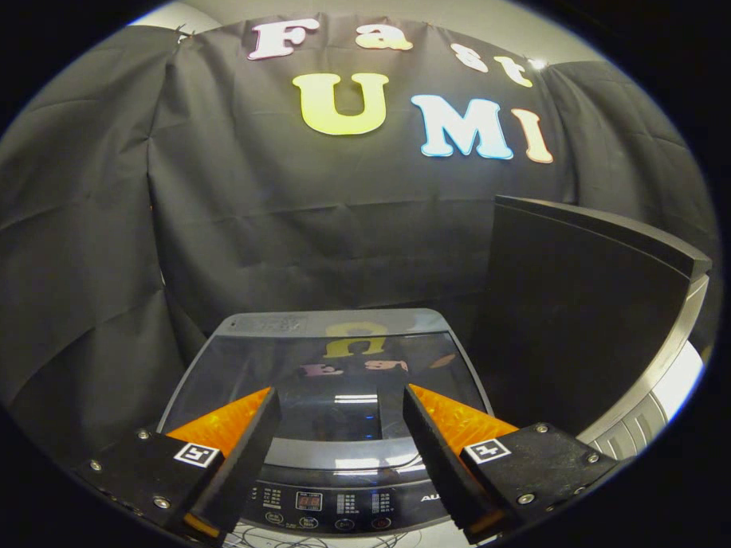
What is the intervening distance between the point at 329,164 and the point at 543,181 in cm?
85.3

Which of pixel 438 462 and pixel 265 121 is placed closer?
pixel 438 462

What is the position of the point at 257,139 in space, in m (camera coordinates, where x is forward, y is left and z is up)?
(0.638, 0.311, 0.469)

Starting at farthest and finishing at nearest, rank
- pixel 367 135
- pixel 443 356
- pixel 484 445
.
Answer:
pixel 367 135 → pixel 443 356 → pixel 484 445

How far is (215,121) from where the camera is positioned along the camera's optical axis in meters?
0.55

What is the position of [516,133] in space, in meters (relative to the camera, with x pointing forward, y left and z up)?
(0.759, -0.617, 0.646)

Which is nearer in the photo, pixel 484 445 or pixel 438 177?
pixel 484 445

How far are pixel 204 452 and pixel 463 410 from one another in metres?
0.12

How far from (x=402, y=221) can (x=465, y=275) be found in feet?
1.09

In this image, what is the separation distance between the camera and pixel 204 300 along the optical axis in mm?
712

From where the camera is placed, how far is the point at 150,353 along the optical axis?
492 millimetres

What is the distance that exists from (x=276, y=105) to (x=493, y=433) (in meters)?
0.93

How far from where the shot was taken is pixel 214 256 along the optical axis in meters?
0.69

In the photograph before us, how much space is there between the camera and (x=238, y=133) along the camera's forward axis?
1.990 ft

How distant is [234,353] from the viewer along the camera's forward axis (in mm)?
330

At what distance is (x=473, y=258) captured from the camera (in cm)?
90.2

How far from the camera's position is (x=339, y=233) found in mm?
813
